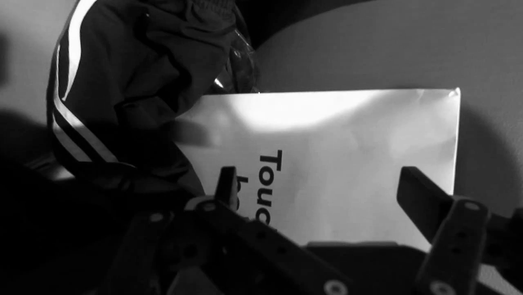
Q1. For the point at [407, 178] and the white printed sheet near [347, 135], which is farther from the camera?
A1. the white printed sheet near [347, 135]

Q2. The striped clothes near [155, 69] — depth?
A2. approximately 29.3 centimeters

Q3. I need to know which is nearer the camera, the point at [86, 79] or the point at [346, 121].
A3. the point at [346, 121]

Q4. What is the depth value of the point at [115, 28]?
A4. approximately 29.0 centimeters

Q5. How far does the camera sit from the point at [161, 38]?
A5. approximately 29.2 centimeters

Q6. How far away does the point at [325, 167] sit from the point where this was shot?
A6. approximately 22.8 centimeters

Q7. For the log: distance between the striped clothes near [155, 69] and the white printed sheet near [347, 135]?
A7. approximately 19.5 centimeters

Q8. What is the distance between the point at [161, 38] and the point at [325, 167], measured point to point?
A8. approximately 20.1 centimeters

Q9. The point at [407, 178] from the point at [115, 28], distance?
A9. approximately 28.8 centimeters

